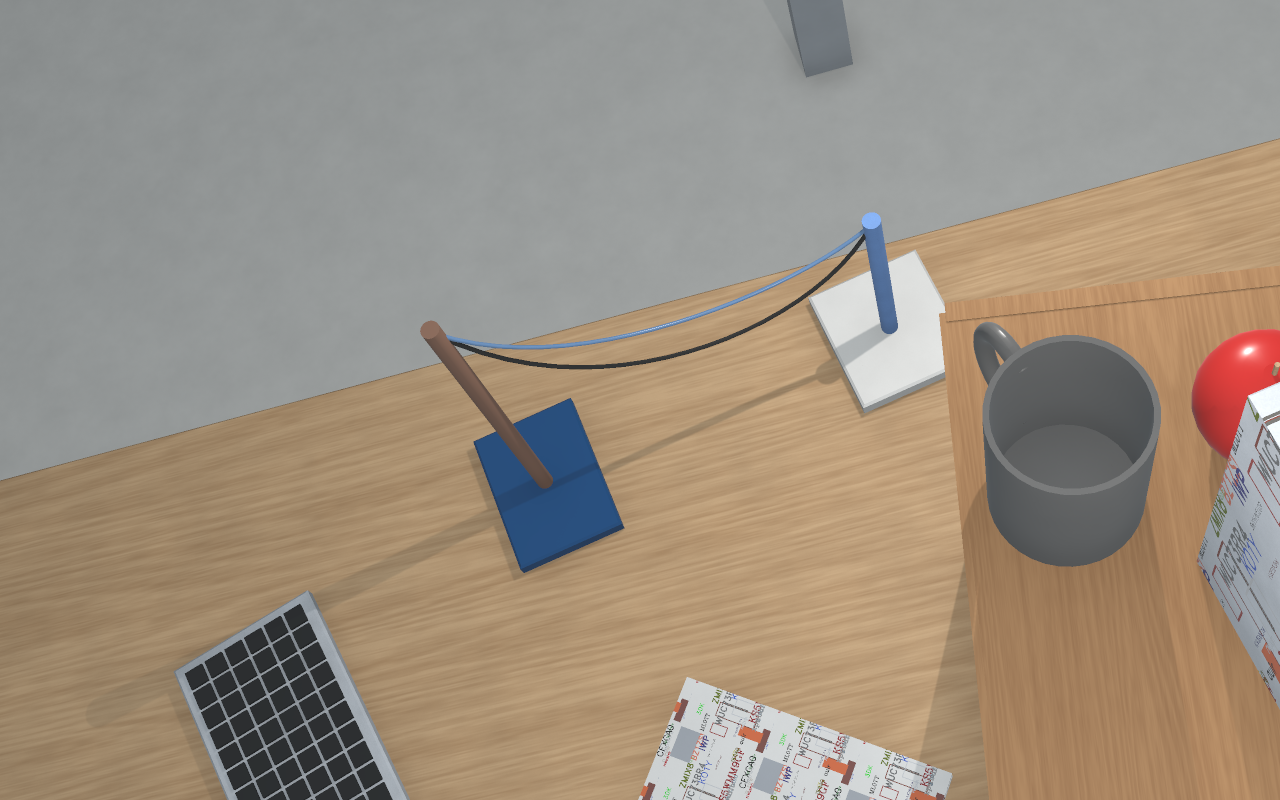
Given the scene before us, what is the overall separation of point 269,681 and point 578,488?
29.7cm

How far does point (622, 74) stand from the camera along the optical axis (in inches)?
89.24

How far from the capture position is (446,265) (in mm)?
2206

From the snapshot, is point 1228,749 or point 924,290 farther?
point 924,290

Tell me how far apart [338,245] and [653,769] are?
1.196 meters

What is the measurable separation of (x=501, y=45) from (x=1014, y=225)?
3.733ft

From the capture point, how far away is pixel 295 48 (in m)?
2.408

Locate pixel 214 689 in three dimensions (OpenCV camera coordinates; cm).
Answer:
(-35.0, 23.8, 135.2)

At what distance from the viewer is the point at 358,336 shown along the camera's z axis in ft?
7.190

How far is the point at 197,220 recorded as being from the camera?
7.623ft

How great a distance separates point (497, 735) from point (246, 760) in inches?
8.13

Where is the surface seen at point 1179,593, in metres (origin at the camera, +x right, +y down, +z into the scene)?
(0.264, 0.095, 0.803)

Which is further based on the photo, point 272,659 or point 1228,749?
point 272,659

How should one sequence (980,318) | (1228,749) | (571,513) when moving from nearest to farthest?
(1228,749), (980,318), (571,513)

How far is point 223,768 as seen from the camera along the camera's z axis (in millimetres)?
1324

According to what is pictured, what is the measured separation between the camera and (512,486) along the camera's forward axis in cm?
136.6

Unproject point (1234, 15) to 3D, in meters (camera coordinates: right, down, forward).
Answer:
(0.760, -0.492, 2.101)

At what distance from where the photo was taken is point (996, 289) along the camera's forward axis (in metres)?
1.359

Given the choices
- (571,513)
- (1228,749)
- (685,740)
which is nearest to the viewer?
(1228,749)

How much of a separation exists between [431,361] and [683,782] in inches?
40.07

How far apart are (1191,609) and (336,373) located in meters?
1.538

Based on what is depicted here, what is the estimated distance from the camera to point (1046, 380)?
0.792 meters

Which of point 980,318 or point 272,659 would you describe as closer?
point 980,318
